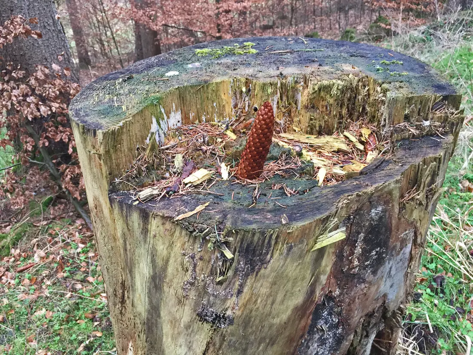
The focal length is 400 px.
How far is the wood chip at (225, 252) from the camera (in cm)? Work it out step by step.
Edge pixels: (219, 243), (232, 258)
Actual span ≈ 2.5 cm
Apparent span = √((232 - 219)² + (258 - 243)²) = 20 px
Distance = focal length × actual span / apparent span = 400 × 2.5 / 20 = 50.0 cm
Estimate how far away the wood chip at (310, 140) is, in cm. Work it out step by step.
Edge pixels: (280, 137), (346, 142)
Actual span ≈ 13.1 cm
Apparent span = √((346 - 280)² + (142 - 137)²) = 66 px
Distance = focal length × actual span / apparent span = 400 × 13.1 / 66 = 79.4 cm
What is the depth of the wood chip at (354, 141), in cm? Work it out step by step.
Edge pixels: (344, 131), (363, 150)
Actual span ≈ 5.3 cm
Apparent span = √((363 - 344)² + (150 - 131)²) = 27 px
Distance = focal length × actual span / apparent span = 400 × 5.3 / 27 = 78.5 cm
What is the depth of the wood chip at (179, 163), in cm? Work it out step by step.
Edge pixels: (178, 153), (179, 171)
Actual span ≈ 3.1 cm
Apparent span = √((179 - 178)² + (171 - 153)²) = 18 px
Distance = focal length × actual span / apparent span = 400 × 3.1 / 18 = 68.9 cm
